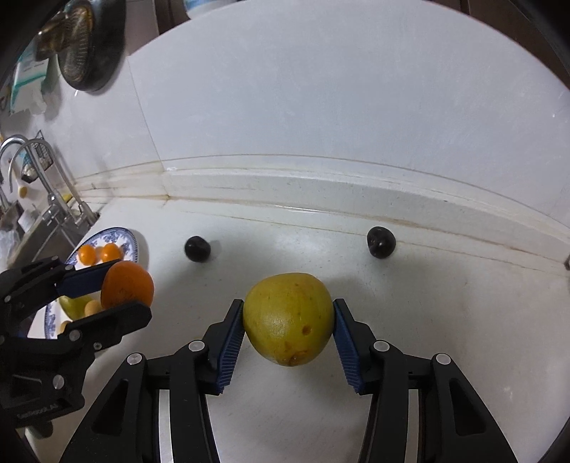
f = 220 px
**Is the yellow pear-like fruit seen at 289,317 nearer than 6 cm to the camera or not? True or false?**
False

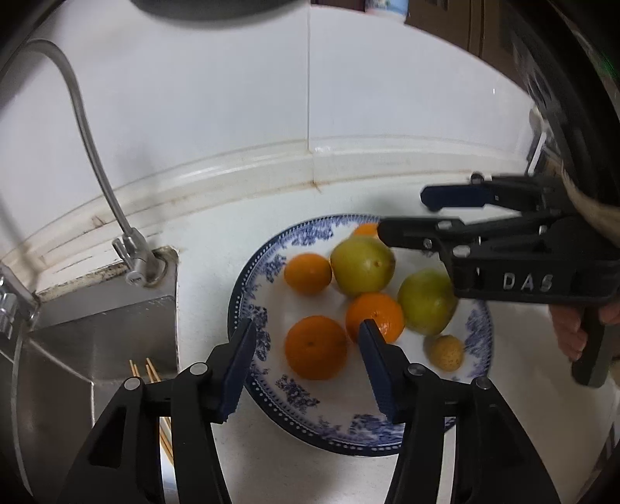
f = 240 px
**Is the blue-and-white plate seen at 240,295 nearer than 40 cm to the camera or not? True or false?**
True

